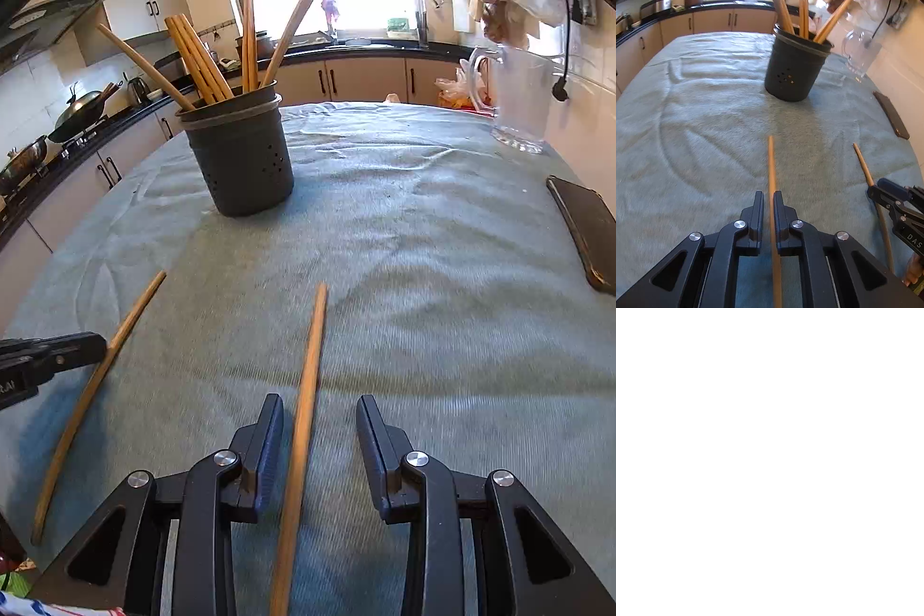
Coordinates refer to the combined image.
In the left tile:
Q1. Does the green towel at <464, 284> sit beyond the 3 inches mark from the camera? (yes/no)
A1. Yes

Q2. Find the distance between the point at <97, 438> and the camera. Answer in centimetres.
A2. Roughly 13.3 centimetres

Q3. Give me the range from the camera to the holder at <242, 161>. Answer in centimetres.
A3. Roughly 19.4 centimetres

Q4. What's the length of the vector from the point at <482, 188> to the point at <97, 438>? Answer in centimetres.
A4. Roughly 35.6 centimetres

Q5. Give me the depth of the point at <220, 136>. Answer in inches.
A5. Roughly 6.9 inches

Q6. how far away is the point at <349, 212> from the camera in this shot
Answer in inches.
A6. Roughly 8.4 inches

